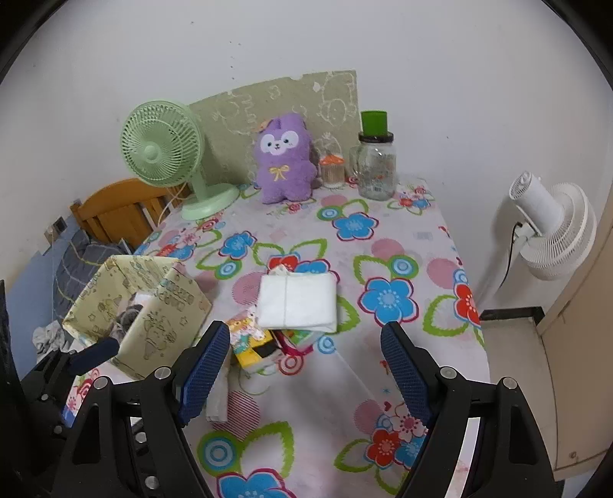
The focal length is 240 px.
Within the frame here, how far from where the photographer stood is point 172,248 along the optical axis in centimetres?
47.0

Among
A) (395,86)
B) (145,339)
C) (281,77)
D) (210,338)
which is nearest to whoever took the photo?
(210,338)

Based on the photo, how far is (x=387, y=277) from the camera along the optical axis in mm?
318

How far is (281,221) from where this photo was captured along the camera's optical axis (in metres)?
0.467

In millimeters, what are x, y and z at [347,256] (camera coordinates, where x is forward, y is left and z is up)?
(362, -66, 9)

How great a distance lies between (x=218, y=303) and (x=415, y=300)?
0.908 ft

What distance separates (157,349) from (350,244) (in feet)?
1.055

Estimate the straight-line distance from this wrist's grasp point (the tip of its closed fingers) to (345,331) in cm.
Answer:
15.4

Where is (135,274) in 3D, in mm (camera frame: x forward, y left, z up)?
(310, 273, -20)

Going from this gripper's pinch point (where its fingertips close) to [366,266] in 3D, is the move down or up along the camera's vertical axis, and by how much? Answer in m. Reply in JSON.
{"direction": "up", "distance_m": 0.031}

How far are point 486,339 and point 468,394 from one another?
120.1cm

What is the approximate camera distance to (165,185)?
472 mm

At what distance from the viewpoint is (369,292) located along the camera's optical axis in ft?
1.002

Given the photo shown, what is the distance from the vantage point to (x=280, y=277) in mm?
275

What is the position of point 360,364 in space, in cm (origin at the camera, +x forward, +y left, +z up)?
(23.5, -6.0, -11.0)

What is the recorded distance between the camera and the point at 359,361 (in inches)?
9.36

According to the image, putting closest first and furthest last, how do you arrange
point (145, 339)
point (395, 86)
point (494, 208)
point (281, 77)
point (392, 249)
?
point (145, 339), point (392, 249), point (395, 86), point (281, 77), point (494, 208)

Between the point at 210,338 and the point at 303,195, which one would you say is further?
the point at 303,195

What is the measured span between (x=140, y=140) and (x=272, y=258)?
387mm

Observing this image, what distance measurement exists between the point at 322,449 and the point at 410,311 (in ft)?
0.630

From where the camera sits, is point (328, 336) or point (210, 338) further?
point (328, 336)

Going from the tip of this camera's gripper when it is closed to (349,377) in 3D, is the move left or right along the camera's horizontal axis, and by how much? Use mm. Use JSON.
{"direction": "right", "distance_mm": 46}

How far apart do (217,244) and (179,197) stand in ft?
1.249

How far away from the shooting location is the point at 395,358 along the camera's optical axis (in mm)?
94

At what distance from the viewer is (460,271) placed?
301mm

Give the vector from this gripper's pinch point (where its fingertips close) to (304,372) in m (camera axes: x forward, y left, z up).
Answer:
(0.109, 0.001, -0.084)

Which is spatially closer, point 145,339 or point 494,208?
point 145,339
